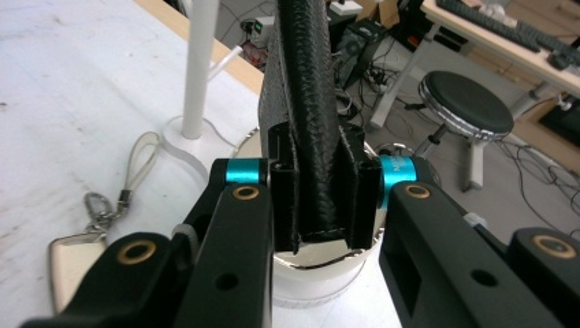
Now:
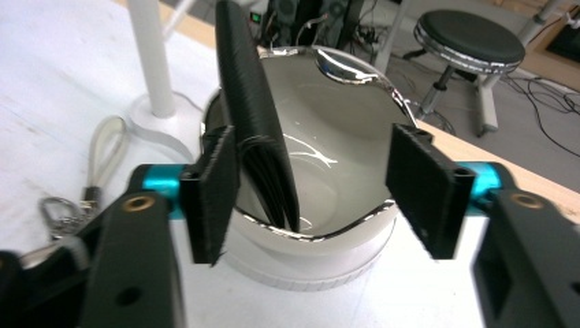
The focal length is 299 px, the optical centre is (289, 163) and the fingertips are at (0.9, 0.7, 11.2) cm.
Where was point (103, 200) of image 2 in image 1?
[133, 202]
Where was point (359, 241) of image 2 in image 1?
[333, 274]
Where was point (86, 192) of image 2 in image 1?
[121, 192]
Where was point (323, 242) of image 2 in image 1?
[305, 271]
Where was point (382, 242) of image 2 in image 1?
[350, 278]
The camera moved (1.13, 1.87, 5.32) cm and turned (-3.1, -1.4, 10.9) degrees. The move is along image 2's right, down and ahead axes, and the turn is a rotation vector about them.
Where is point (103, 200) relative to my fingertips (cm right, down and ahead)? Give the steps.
Same point in image 1: (133, 202)
Lens distortion: small
Corrected for the turn = (133, 202) rotated by (3.1, 1.4, -10.9) degrees = (152, 213)
Shift in x = 152 - 103 = 49 px
Pixels from centre = 152 - 289 = -137 px
Depth = (focal length * move right - pixels from centre * move ahead) / shift = (299 * 1.13 - (-137) * 5.32) / 49 = (337.87 - (-728.84)) / 49 = 1066.71 / 49 = 21.8 cm
Right of the camera ~ -13.8 cm
Down from the camera ~ 2.7 cm
From the fingertips = (right, down, depth) - fingertips = (-13.8, 2.7, 21.8) - (0.9, 0.7, 11.2) = (-14.7, 2.0, 10.6) cm
Would the fingertips close on that exact spot? no
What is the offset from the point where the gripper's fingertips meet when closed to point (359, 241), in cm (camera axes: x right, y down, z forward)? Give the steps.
Same point in image 1: (333, 274)
Lens distortion: small
Corrected for the turn = (333, 274) rotated by (3.1, 1.4, -10.9) degrees = (358, 246)
Shift in y = 246 - 241 = 5 px, too small to triangulate
Estimated depth ~ 15.8 cm
Right of the camera = (x - centre x) * depth / focal length = (359 - 289) * 15.8 / 299 = 3.7 cm
Down from the camera = (y - centre y) * depth / focal length = (241 - 163) * 15.8 / 299 = 4.1 cm
From the fingertips = (right, down, depth) - fingertips = (3.7, 4.1, 15.8) - (0.9, 0.7, 11.2) = (2.8, 3.4, 4.6) cm
Would the fingertips close on that exact spot? no
